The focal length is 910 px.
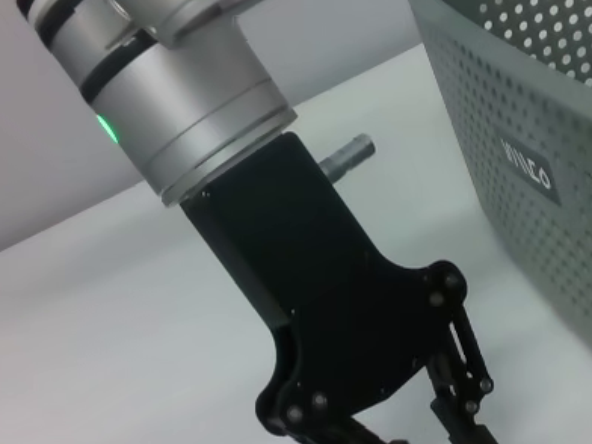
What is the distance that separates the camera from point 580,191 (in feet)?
1.06

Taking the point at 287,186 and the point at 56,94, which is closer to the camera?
the point at 287,186

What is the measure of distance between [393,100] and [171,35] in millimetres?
482

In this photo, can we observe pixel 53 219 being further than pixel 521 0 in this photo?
Yes

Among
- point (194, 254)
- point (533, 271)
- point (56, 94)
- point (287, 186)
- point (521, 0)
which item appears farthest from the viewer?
point (56, 94)

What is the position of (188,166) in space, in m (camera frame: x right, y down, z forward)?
(-0.033, -0.017, 0.289)

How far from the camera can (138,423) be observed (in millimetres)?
517

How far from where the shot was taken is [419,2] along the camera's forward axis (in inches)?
16.22

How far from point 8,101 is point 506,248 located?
1.512 feet

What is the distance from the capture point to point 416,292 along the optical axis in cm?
31.4

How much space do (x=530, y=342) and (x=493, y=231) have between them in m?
0.10

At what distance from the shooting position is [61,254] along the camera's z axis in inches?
29.54

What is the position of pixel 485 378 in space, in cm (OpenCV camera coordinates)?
(7.3, 6.0, 34.6)

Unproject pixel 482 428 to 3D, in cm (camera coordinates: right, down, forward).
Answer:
(7.3, 8.0, 35.0)

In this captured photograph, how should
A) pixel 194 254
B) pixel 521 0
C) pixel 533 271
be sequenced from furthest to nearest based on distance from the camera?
1. pixel 194 254
2. pixel 521 0
3. pixel 533 271

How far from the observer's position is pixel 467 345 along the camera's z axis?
336 mm

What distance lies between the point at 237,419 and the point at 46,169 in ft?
1.33

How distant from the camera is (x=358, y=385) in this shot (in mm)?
309

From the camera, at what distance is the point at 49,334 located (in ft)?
2.12

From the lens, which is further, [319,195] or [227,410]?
[227,410]

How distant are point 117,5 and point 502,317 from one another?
26.3cm

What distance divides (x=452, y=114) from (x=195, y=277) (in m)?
0.23

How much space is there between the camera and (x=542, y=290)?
1.447 ft
